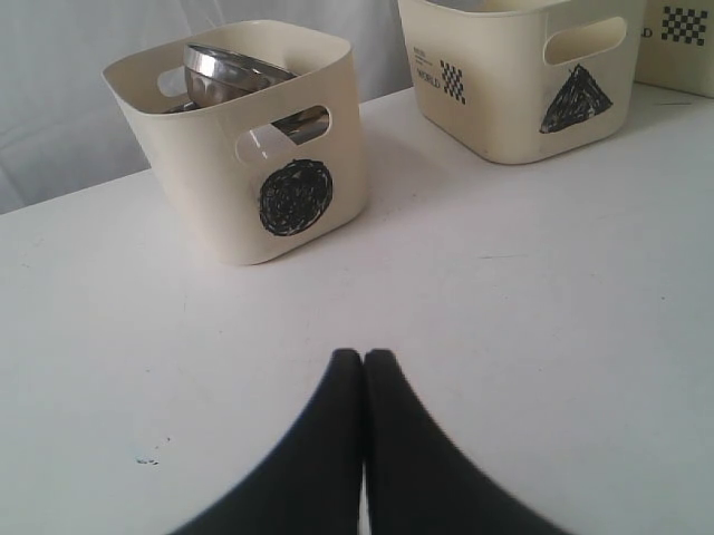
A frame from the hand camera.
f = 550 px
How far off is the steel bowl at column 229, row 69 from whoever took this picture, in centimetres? 44.1 centimeters
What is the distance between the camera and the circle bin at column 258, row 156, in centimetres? 41.9 centimeters
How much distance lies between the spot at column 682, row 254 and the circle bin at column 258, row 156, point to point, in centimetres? 31.2 centimeters
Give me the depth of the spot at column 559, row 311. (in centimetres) 35.8 centimeters
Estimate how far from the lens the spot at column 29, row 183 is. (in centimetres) 70.7 centimeters
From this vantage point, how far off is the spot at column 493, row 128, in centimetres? 50.9 centimeters
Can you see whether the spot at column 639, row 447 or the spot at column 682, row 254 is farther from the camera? the spot at column 682, row 254
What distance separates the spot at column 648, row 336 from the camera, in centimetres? 32.9 centimeters
